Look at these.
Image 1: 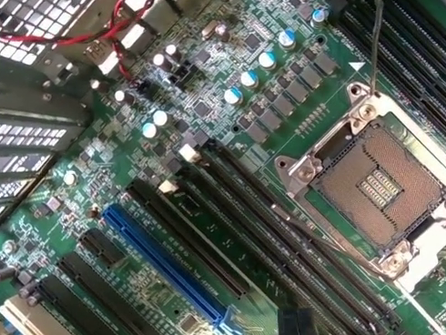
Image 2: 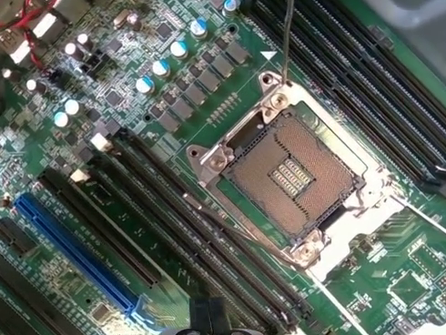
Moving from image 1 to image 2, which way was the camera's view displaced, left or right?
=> right
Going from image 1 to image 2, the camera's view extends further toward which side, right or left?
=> right
